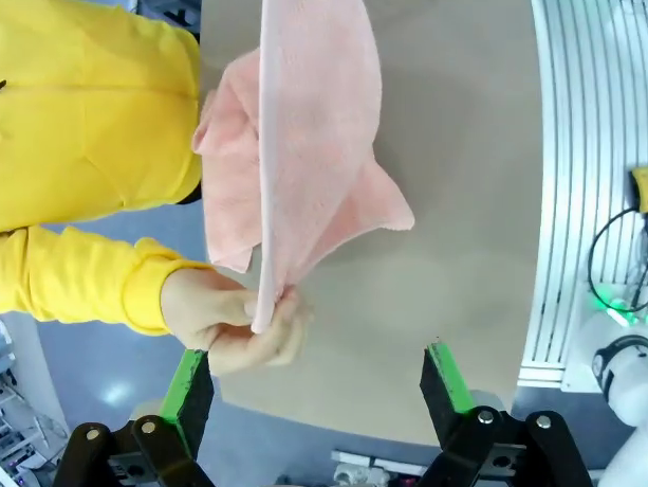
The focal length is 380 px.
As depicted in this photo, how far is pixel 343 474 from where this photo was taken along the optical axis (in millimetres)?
1701

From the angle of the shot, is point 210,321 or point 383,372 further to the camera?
point 383,372

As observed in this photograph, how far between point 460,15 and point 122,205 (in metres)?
0.641

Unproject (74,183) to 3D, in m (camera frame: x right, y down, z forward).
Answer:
(-0.364, -0.089, 0.475)

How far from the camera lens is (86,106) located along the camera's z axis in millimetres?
453

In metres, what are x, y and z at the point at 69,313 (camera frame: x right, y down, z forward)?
(-0.295, 0.080, 0.372)

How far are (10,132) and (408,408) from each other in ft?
2.511

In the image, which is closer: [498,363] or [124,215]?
[498,363]

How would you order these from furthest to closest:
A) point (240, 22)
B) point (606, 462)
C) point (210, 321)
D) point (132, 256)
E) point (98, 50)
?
point (606, 462)
point (240, 22)
point (98, 50)
point (132, 256)
point (210, 321)

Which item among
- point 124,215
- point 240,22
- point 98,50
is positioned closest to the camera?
point 98,50

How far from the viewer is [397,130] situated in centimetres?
56.9

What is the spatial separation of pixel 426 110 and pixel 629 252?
497 millimetres

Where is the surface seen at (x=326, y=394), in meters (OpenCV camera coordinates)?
(0.005, 0.290, 0.703)

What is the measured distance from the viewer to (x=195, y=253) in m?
1.826

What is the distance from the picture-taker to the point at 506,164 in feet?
1.716

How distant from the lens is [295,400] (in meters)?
0.730

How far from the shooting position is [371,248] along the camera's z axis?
620 mm

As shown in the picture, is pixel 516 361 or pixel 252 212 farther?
pixel 252 212

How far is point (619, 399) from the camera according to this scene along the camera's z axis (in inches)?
16.99

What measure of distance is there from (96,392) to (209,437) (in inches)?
43.43

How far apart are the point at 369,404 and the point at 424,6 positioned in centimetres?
69.9

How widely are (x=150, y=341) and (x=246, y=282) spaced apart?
5.586ft

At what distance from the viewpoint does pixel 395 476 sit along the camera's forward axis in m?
1.621
